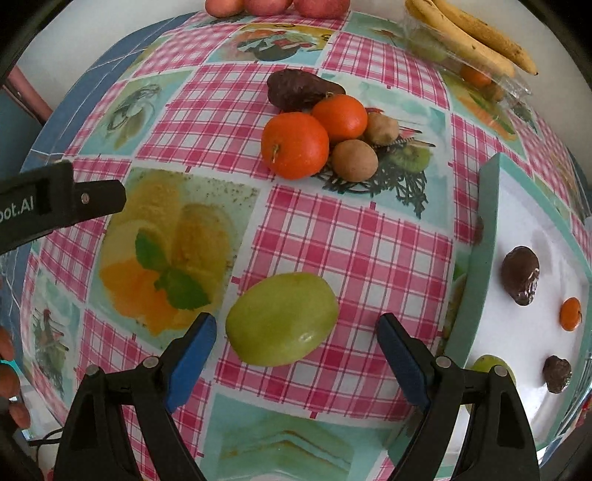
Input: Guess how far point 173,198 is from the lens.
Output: 134 millimeters
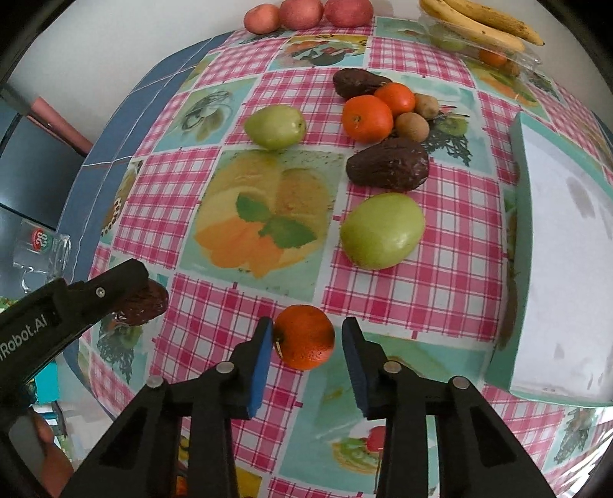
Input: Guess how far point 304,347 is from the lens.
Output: 111 millimeters
